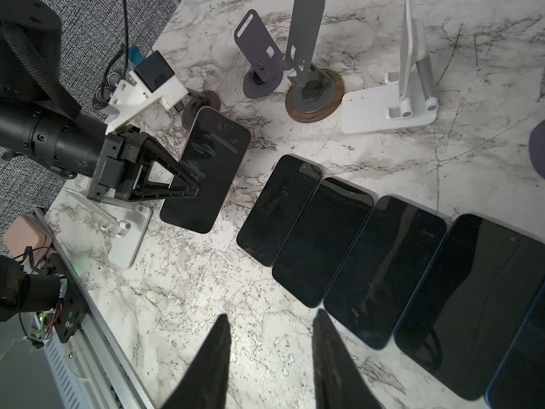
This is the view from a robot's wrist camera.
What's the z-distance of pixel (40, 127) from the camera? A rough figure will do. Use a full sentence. The range from the camera to pixel (40, 127) is 8 in.
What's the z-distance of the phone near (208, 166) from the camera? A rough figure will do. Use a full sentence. The range from the camera to the phone near (208, 166) is 11 in.
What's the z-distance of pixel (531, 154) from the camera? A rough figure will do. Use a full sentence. The range from the camera to pixel (531, 154) is 10 in.
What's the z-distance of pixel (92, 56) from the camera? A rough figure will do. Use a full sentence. The range from the camera to pixel (92, 56) is 23 in.
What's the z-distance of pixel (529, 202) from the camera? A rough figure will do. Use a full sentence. The range from the camera to pixel (529, 202) is 9 in.
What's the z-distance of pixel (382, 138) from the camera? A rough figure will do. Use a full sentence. The range from the camera to pixel (382, 138) is 12 in.
